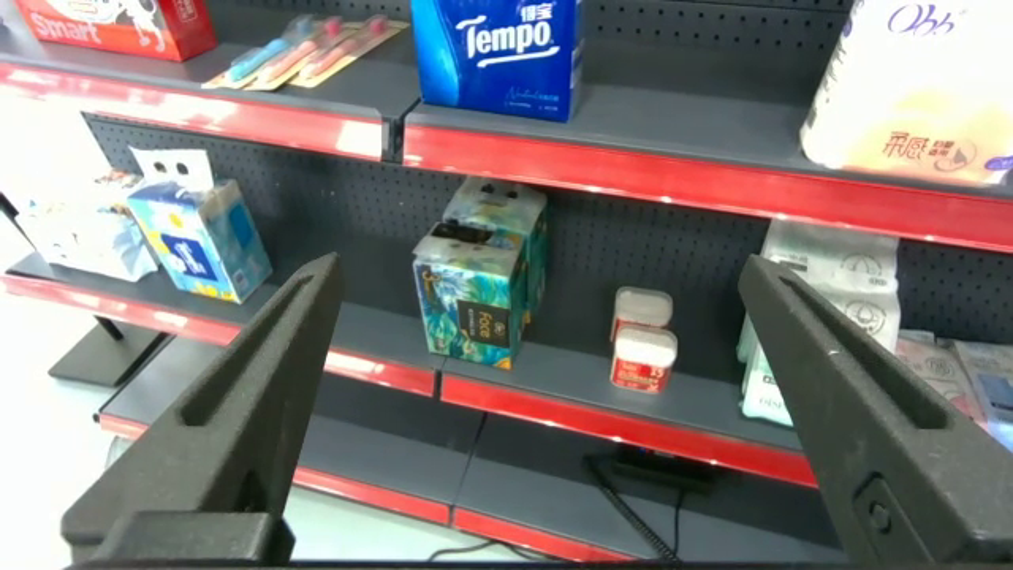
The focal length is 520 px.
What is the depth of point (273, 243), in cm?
95.1
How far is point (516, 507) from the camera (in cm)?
94.5
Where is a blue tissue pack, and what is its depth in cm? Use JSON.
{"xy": [497, 46], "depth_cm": 47.3}
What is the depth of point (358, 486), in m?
0.95
